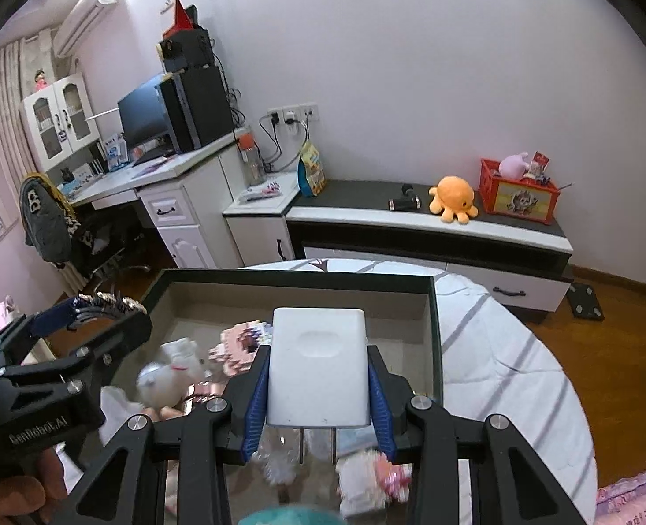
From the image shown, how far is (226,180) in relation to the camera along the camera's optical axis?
1.140 meters

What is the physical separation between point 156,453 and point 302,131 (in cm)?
130.0

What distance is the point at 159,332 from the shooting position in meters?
0.255

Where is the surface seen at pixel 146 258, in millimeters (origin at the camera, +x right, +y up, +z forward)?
(-1348, 58, 1778)

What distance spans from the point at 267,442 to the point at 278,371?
0.094 meters

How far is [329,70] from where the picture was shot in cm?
96.1

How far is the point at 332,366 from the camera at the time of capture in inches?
4.00

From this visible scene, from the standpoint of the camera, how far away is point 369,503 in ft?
0.351

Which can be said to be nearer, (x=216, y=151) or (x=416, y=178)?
(x=216, y=151)

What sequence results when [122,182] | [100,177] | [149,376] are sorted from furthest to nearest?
[100,177], [122,182], [149,376]

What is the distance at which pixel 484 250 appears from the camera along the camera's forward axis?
872 mm

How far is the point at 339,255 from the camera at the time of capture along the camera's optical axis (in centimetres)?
109.8

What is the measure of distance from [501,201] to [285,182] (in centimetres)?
95.2

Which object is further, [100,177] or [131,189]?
[100,177]

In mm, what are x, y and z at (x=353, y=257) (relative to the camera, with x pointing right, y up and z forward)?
(120, 20, 1080)

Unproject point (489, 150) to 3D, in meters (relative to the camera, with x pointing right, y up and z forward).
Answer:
(0.728, 0.510, 0.961)

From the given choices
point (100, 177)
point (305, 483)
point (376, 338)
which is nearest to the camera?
point (305, 483)

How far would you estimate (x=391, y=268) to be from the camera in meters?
0.312

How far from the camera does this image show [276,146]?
1254mm

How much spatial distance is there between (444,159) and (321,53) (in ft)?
2.323

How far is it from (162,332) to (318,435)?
0.214 m

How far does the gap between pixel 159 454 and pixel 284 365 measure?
5.9cm

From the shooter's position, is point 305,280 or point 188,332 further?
point 188,332
